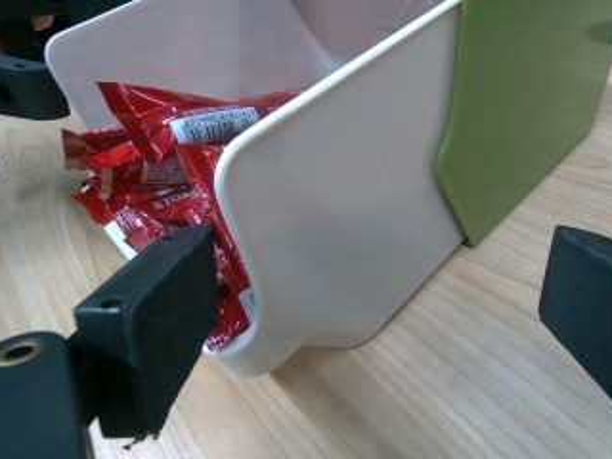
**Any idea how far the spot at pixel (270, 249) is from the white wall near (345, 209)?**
~27 mm

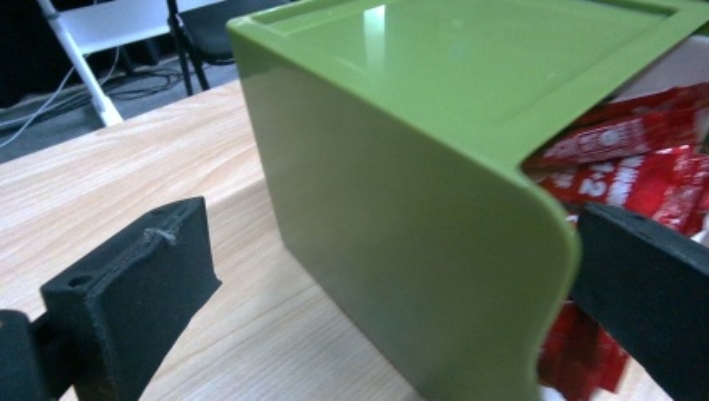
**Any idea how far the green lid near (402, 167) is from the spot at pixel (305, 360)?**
~122 mm

